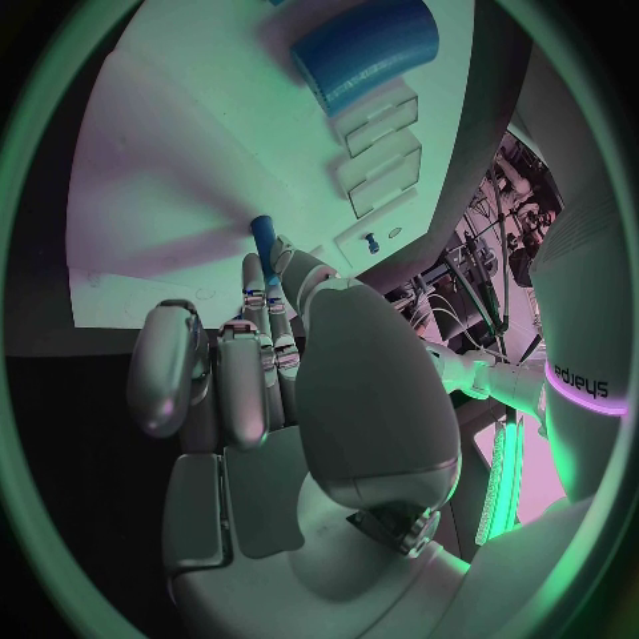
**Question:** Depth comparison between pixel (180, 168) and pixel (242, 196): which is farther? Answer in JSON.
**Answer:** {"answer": "pixel (242, 196)"}

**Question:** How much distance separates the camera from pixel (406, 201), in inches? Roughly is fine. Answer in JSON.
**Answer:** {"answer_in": 7}

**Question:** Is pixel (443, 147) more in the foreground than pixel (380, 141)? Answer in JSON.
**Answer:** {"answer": false}

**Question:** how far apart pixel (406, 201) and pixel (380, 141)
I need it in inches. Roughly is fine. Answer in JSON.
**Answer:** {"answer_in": 4}

